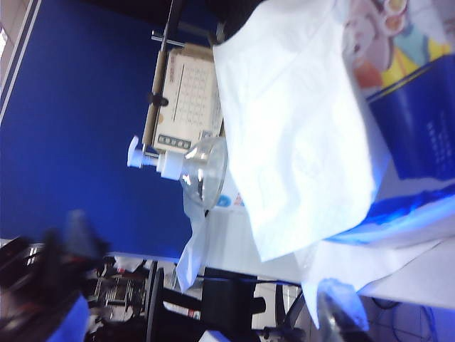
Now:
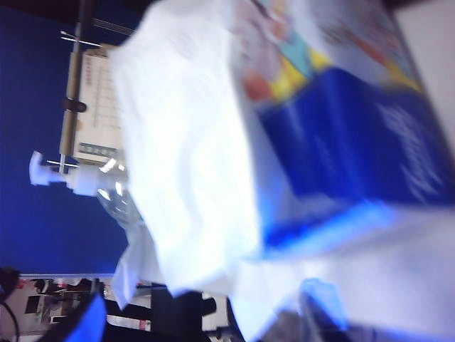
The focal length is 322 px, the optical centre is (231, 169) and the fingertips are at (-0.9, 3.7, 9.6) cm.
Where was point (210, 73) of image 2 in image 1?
[319, 64]
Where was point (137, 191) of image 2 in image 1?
[233, 168]
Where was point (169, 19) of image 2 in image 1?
[276, 17]
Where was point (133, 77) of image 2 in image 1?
[236, 70]
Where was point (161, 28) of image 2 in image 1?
[268, 26]
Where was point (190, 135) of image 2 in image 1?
[293, 120]
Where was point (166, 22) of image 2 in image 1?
[273, 20]
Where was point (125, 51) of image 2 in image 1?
[229, 46]
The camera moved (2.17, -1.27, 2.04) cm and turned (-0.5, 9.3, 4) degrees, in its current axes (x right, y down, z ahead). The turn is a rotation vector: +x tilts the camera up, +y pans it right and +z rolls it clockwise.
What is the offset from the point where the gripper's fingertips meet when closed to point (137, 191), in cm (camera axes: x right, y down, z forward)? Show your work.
Same point in image 1: (233, 168)
Lens distortion: small
Corrected for the turn = (233, 168) rotated by (0.5, -9.3, -4) degrees = (180, 167)
Shift in x = 180 - 137 = 43 px
Pixels from centre = 180 - 231 = -51 px
Depth = (focal length * move right - pixels from centre * move ahead) / shift = (322 * 2.17 - (-51) * 2.04) / 43 = (698.74 - (-104.04)) / 43 = 802.78 / 43 = 18.7 cm
Right of the camera = (x - centre x) * depth / focal length = (137 - 231) * 18.7 / 322 = -5.5 cm
Down from the camera = (y - centre y) * depth / focal length = (191 - 169) * 18.7 / 322 = 1.3 cm
From the fingertips = (right, down, depth) - fingertips = (-5.5, 1.3, 18.7) - (-0.9, 3.7, 9.6) = (-4.6, -2.4, 9.1) cm
Between the fingers? no
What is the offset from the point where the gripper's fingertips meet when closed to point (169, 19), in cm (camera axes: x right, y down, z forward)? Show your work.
Same point in image 1: (276, 17)
Lens distortion: small
Corrected for the turn = (276, 17) rotated by (0.5, -9.3, -4) degrees = (213, 14)
Shift in x = 213 - 169 = 44 px
Pixels from centre = 213 - 231 = -18 px
Depth = (focal length * move right - pixels from centre * move ahead) / shift = (322 * 2.17 - (-18) * 2.04) / 44 = (698.74 - (-36.72)) / 44 = 735.46 / 44 = 16.7 cm
Right of the camera = (x - centre x) * depth / focal length = (169 - 231) * 16.7 / 322 = -3.2 cm
Down from the camera = (y - centre y) * depth / focal length = (19 - 169) * 16.7 / 322 = -7.8 cm
From the fingertips = (right, down, depth) - fingertips = (-3.2, -7.8, 16.7) - (-0.9, 3.7, 9.6) = (-2.3, -11.5, 7.1) cm
Between the fingers? no
